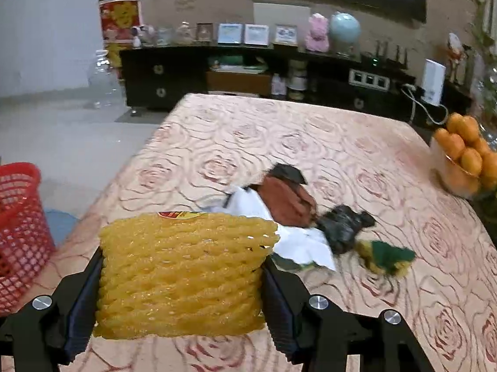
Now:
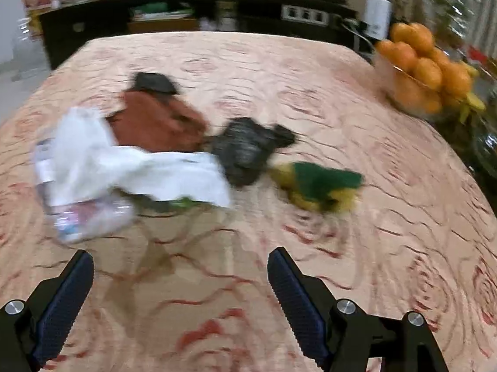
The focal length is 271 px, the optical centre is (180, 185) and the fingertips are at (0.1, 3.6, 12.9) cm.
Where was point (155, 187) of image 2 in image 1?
[293, 253]
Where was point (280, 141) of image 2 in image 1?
[364, 224]
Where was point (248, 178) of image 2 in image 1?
[343, 250]
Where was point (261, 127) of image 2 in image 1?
[354, 213]
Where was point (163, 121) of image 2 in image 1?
[294, 204]
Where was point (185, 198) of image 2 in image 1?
[312, 263]
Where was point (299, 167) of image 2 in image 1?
[375, 244]
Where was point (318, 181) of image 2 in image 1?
[386, 255]
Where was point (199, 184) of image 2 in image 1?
[317, 253]
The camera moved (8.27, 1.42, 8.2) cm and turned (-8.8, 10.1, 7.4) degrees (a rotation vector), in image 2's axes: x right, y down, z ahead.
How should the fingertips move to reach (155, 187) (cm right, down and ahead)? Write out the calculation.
In image 1: (293, 253)
Lens distortion: too large to triangulate
Depth ≈ 16.8 cm
Right of the camera = (x - centre x) × depth / focal length = (155 - 180) × 16.8 / 271 = -1.5 cm
Down from the camera = (y - centre y) × depth / focal length = (187 - 185) × 16.8 / 271 = 0.1 cm
From the fingertips = (right, down, depth) - fingertips = (-1.5, 0.1, 16.8) - (0.1, 3.6, 12.9) = (-1.6, -3.5, 3.9) cm
Between the fingers? no
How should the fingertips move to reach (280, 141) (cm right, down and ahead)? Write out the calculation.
In image 1: (364, 224)
Lens distortion: too large to triangulate
Depth ≈ 20.7 cm
Right of the camera ≈ 8.1 cm
Down from the camera ≈ -3.6 cm
From the fingertips = (right, down, depth) - fingertips = (8.1, -3.6, 20.7) - (0.1, 3.6, 12.9) = (8.0, -7.2, 7.8) cm
Between the fingers? no
